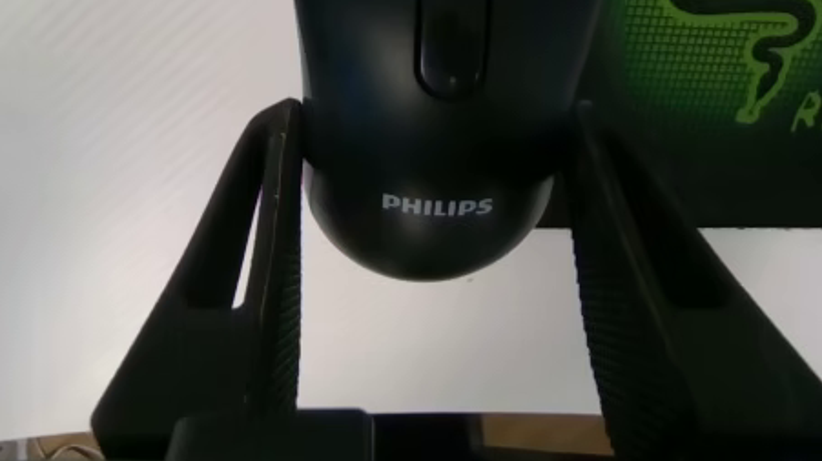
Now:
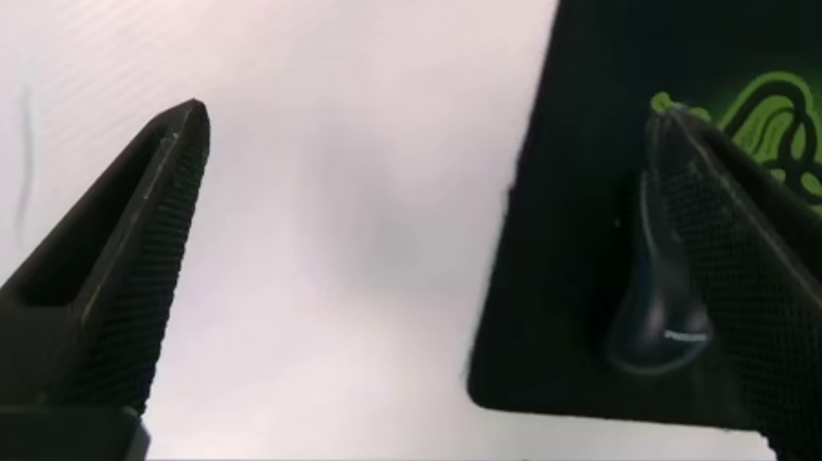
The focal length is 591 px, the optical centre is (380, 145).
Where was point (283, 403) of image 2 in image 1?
[164, 240]
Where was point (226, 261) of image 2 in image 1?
[48, 85]
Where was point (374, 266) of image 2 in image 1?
[233, 74]
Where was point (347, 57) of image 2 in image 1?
out of view
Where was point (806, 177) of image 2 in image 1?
out of view
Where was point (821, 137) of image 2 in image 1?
out of view
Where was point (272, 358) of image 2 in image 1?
[137, 192]
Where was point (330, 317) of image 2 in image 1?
[194, 140]
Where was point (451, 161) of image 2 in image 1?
out of view
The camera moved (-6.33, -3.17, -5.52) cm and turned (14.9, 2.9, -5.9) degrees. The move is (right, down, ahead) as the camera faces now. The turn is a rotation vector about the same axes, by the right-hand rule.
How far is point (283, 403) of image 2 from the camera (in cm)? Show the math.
In image 1: (164, 240)
Lens distortion: small
Corrected for the turn = (164, 240) rotated by (-14.9, -2.9, 5.9) degrees = (93, 385)
Disparity in x = 93 - 283 = -190 px
Pixels from centre = 93 - 380 = -287 px
Depth = (focal length * move right - pixels from centre * move ahead) / disparity = (591 * (-6.33) - (-287) * (-5.52)) / (-190) = (-3741.03 - 1584.24) / (-190) = -5325.27 / (-190) = 28.0 cm
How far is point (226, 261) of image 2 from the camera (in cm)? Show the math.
In image 1: (48, 85)
Lens distortion: small
Corrected for the turn = (48, 85) rotated by (-14.9, -2.9, 5.9) degrees = (8, 203)
Disparity in x = 8 - 226 = -218 px
Pixels from centre = 8 - 380 = -372 px
Depth = (focal length * move right - pixels from centre * move ahead) / disparity = (591 * (-6.33) - (-372) * (-5.52)) / (-218) = (-3741.03 - 2053.44) / (-218) = -5794.47 / (-218) = 26.6 cm
